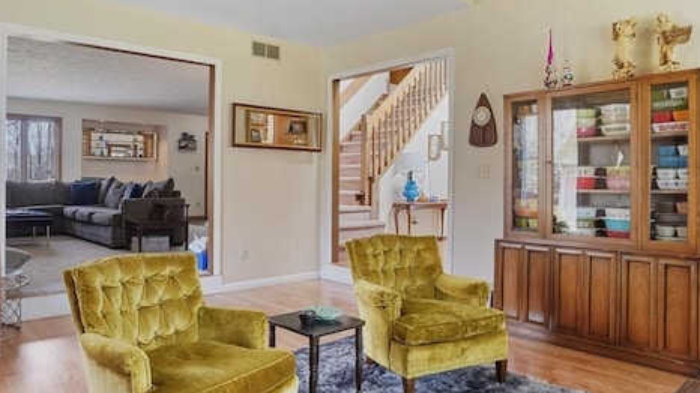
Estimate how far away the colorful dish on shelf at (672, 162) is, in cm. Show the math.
Endpoints: (656, 161), (687, 161)
True size ≈ 19.3 cm
Size in the image = 687 − 656 = 31 px
Focal length ≈ 520 px
Depth = focal length × true size ÷ size in the image = 520 × 19.3 ÷ 31 = 323.7 cm
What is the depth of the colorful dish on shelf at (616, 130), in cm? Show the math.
Endpoints: (600, 130), (630, 128)
True size ≈ 20.0 cm
Size in the image = √((630 − 600)² + (130 − 128)²) = 30 px
Depth = focal length × true size ÷ size in the image = 520 × 20.0 ÷ 30 = 346.7 cm
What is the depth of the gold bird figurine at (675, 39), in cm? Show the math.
Endpoints: (664, 13), (664, 71)
True size ≈ 36.3 cm
Size in the image = 71 − 13 = 58 px
Depth = focal length × true size ÷ size in the image = 520 × 36.3 ÷ 58 = 325.4 cm
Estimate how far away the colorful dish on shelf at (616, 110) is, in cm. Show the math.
Endpoints: (599, 109), (630, 109)
True size ≈ 20.4 cm
Size in the image = 630 − 599 = 31 px
Depth = focal length × true size ÷ size in the image = 520 × 20.4 ÷ 31 = 342.2 cm
